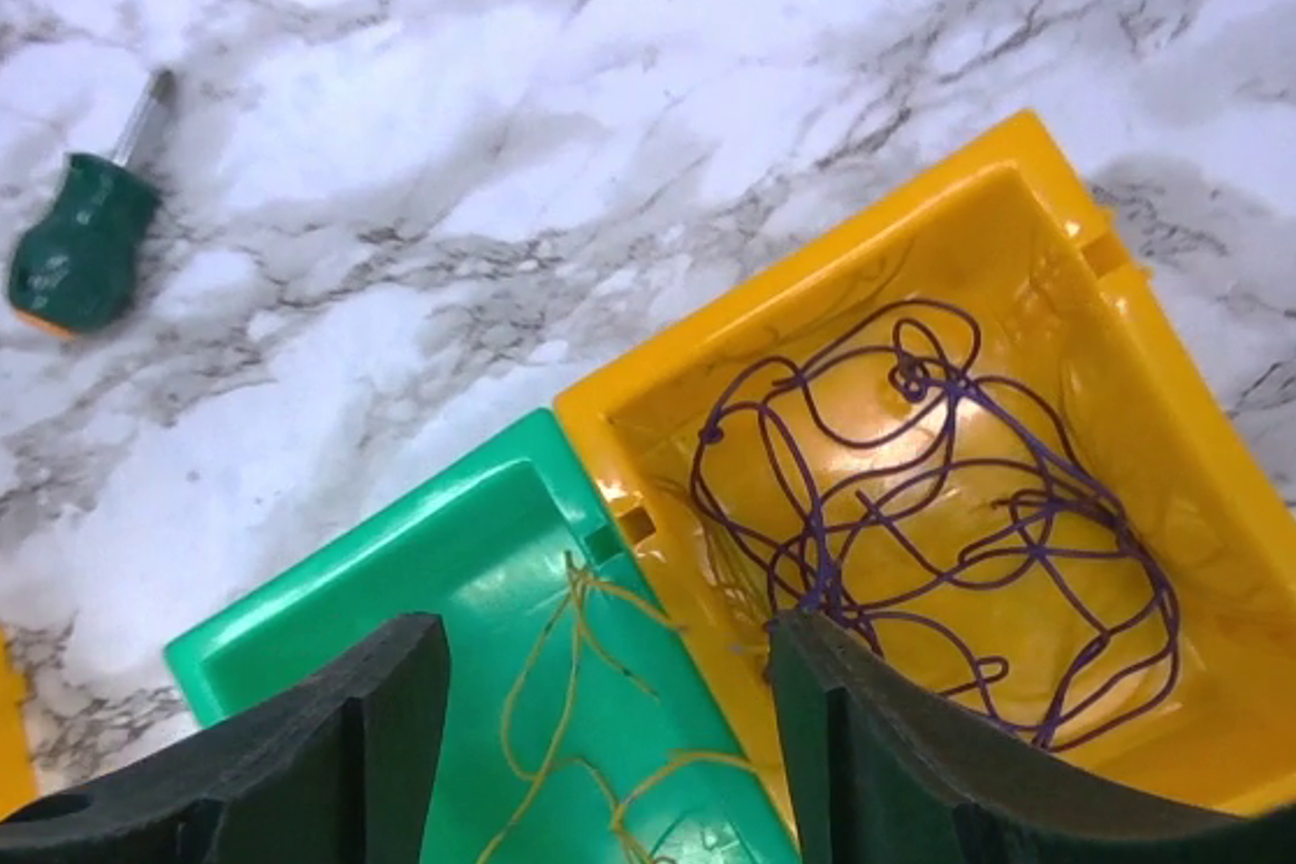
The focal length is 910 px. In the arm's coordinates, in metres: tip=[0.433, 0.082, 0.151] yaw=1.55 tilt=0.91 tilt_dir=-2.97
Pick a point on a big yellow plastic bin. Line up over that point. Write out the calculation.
Big yellow plastic bin: pixel (1000, 235)
Going straight down, the gripper lands at: (673, 603)
Error right in the image ~ 0.073 m
Error up in the image ~ 0.085 m
Image right, in the arm's axes = (cos(yaw), sin(yaw)) = (cos(1.55), sin(1.55)) = (0.021, 1.000)
Image up, in the arm's axes = (-sin(yaw), cos(yaw)) = (-1.000, 0.021)
Move = error right * image right + error up * image up = 0.073 * (0.021, 1.000) + 0.085 * (-1.000, 0.021) = (-0.083, 0.075) m
New position = tip + move = (0.433, 0.082) + (-0.083, 0.075) = (0.350, 0.157) m
Distance to move = sqrt((-0.083)**2 + 0.075**2) = 0.112 m
Lined up before moving (within 0.02 m)? 0.112 >= 0.02, so no
